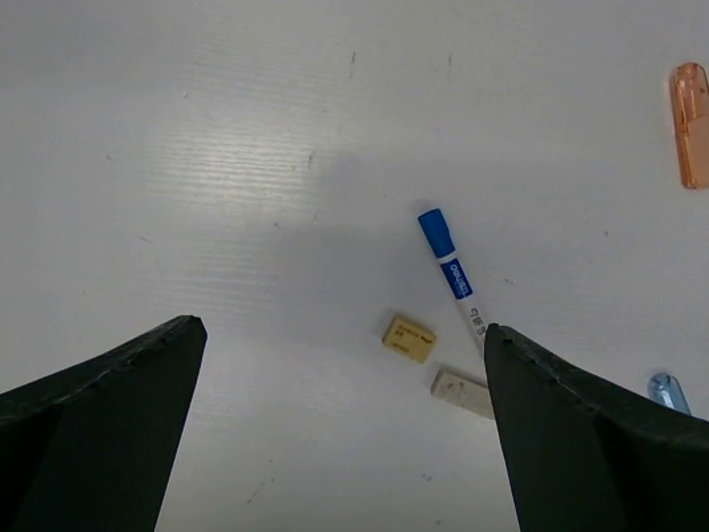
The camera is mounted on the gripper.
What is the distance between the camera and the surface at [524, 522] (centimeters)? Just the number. 11.2
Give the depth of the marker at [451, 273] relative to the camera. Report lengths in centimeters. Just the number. 35.6
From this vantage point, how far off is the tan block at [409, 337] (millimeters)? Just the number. 362
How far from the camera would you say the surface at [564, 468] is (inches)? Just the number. 3.6
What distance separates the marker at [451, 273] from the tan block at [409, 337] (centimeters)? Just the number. 5.3
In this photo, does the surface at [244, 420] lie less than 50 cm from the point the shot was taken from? Yes.
